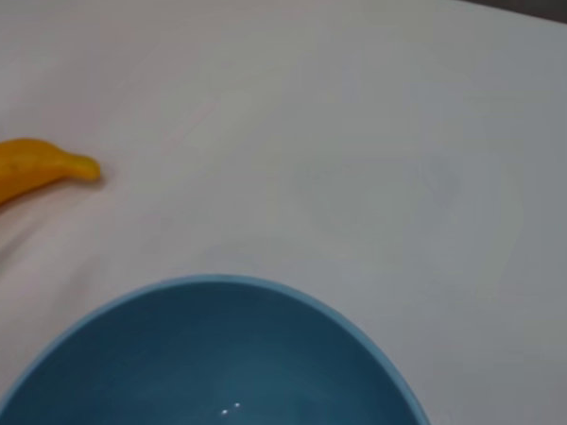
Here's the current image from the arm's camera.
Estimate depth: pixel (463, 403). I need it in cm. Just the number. 26.5
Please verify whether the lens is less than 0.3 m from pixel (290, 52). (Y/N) N.
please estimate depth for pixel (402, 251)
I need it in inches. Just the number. 12.7
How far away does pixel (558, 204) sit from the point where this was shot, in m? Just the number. 0.330
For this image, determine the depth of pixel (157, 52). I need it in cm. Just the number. 48.9
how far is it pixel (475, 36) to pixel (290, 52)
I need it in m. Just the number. 0.144
